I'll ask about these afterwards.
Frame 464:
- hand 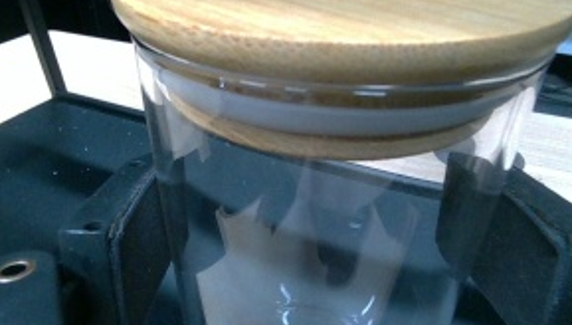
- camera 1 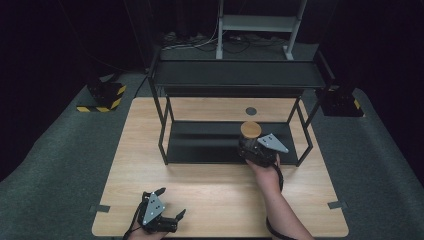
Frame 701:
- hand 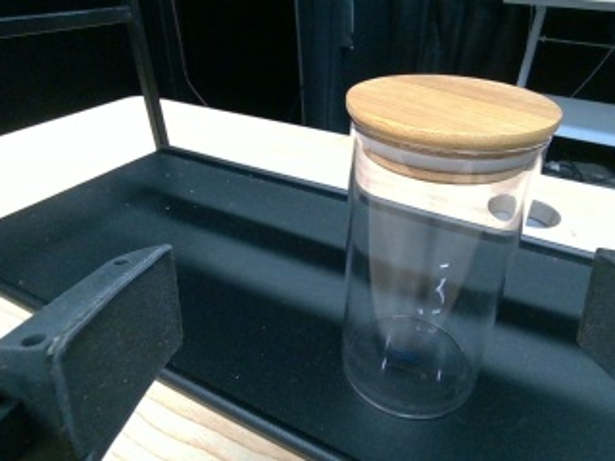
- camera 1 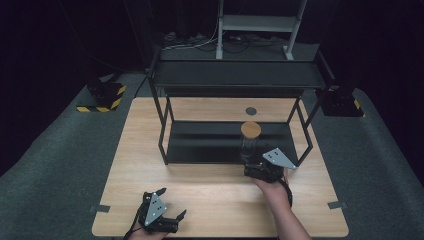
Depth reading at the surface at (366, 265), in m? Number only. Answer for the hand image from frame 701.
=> 0.151
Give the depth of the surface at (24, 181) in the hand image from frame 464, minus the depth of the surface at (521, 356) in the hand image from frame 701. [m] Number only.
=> 0.066
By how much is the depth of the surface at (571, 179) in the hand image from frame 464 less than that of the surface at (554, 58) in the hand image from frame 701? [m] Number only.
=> 1.324
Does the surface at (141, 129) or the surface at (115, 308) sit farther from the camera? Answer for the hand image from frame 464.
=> surface at (141, 129)
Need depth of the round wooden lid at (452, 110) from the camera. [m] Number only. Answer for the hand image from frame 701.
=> 0.124
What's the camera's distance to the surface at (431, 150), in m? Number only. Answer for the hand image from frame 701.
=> 0.112
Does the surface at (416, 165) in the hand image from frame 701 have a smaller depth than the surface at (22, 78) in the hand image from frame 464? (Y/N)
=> Y
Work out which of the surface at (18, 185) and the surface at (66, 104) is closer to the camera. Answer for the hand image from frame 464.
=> surface at (18, 185)
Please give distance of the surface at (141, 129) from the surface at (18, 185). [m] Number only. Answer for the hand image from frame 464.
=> 0.088
